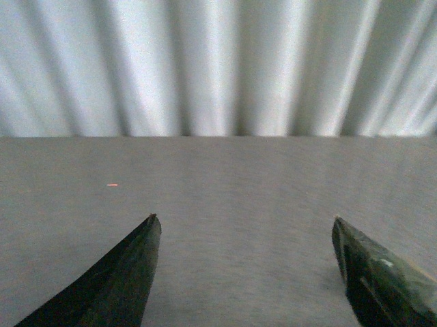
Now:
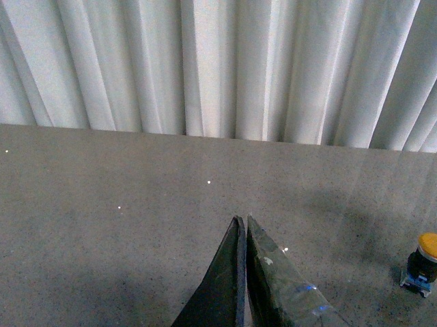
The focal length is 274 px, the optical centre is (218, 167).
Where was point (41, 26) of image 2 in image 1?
out of view
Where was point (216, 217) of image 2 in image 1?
hidden
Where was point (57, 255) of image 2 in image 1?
out of view
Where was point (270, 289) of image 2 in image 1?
on the gripper
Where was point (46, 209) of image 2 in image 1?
out of view
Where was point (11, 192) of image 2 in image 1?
out of view
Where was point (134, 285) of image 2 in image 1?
out of view
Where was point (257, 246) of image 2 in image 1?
on the gripper
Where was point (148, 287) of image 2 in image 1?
out of view
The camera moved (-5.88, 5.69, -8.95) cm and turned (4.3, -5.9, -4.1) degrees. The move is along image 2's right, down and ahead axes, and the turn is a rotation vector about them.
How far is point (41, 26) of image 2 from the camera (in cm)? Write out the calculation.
Match in image 1: out of view, so can't triangulate
Estimated depth: about 59.0 cm
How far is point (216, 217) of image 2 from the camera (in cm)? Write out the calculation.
Match in image 1: hidden, so can't triangulate
Estimated depth: about 45.3 cm
